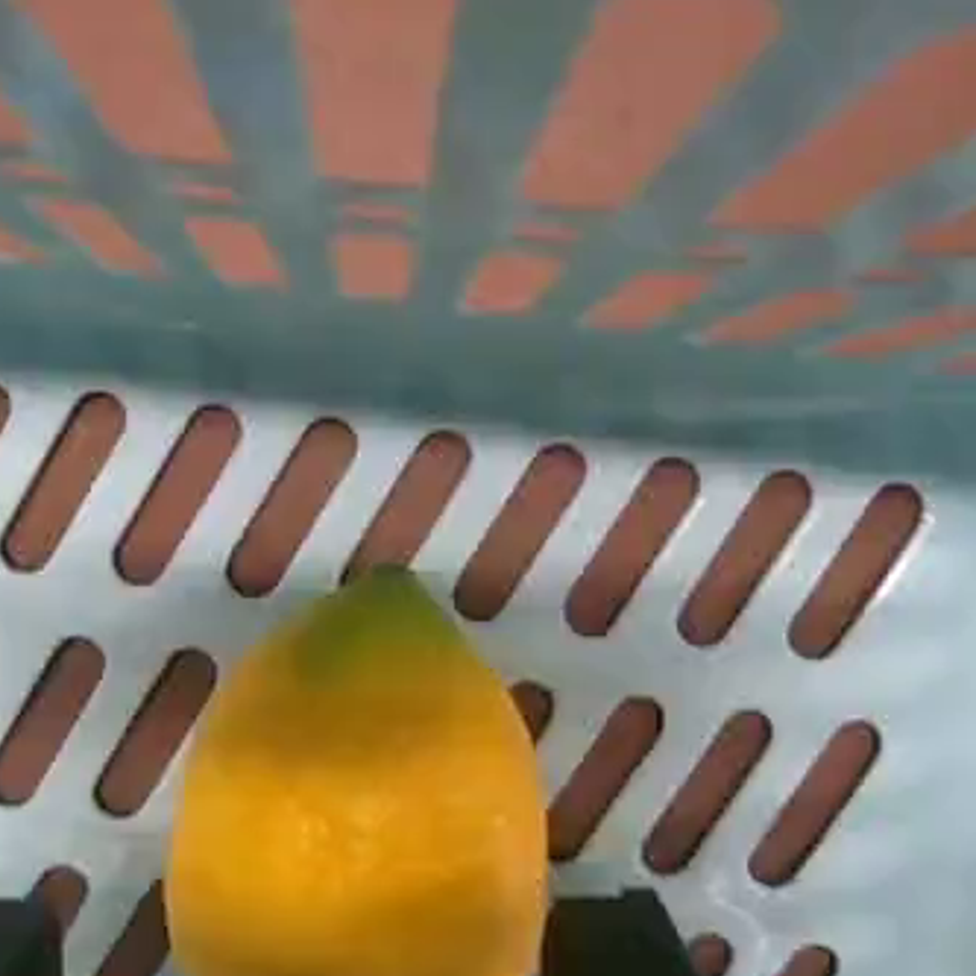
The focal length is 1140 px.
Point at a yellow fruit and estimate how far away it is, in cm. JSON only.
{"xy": [359, 845], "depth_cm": 16.7}
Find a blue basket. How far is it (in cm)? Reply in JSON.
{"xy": [373, 86], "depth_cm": 8.7}
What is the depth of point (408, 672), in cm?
17.9
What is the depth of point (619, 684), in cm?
22.1
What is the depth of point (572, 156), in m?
0.10
